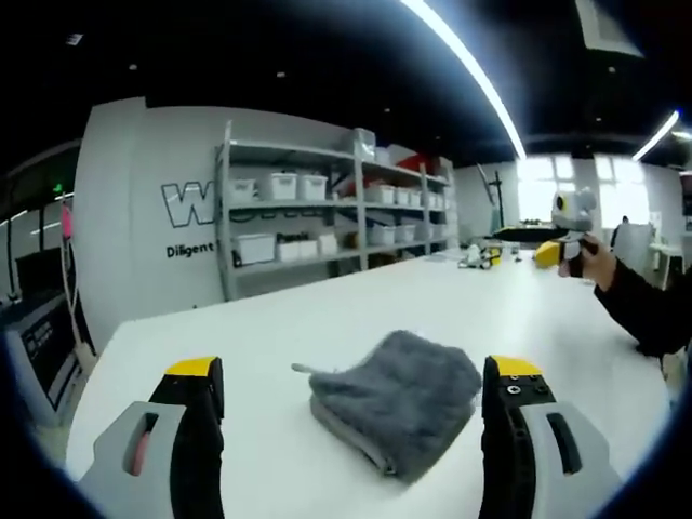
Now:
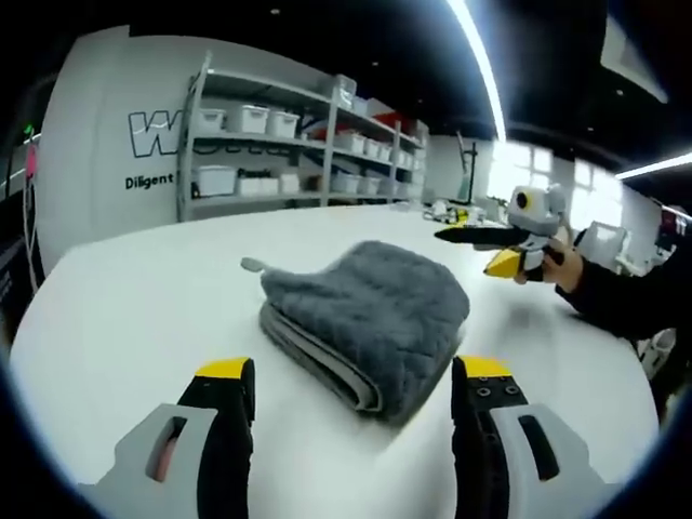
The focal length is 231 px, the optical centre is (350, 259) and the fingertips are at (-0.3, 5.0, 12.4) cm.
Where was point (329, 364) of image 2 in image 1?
[360, 445]
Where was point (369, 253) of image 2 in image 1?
[395, 346]
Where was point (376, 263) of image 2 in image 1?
[400, 357]
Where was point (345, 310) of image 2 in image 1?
[372, 408]
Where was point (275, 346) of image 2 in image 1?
[322, 426]
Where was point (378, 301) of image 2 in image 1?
[399, 394]
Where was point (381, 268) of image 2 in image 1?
[403, 362]
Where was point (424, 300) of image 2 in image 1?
[436, 388]
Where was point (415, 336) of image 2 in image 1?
[426, 423]
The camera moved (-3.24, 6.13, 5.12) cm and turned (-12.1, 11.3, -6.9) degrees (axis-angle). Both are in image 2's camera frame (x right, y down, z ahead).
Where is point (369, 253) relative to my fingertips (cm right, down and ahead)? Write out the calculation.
Match in image 1: (395, 346)
Lens distortion: too large to triangulate
Depth by eye ≈ 26.6 cm
Right of the camera = (x - centre x) × depth / focal length = (369 - 350) × 26.6 / 231 = 2.2 cm
Down from the camera = (y - centre y) × depth / focal length = (253 - 259) × 26.6 / 231 = -0.7 cm
From the fingertips = (right, down, depth) - fingertips = (2.2, -0.7, 26.6) - (-0.3, 5.0, 12.4) = (2.5, -5.7, 14.2) cm
Between the fingers? no
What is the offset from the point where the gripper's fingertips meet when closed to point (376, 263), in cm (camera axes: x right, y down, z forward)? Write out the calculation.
Match in image 1: (400, 357)
Lens distortion: too large to triangulate
Depth by eye ≈ 24.5 cm
Right of the camera = (x - centre x) × depth / focal length = (376 - 350) × 24.5 / 231 = 2.8 cm
Down from the camera = (y - centre y) × depth / focal length = (263 - 259) × 24.5 / 231 = 0.4 cm
From the fingertips = (right, down, depth) - fingertips = (2.8, 0.4, 24.5) - (-0.3, 5.0, 12.4) = (3.1, -4.6, 12.1) cm
Between the fingers? no
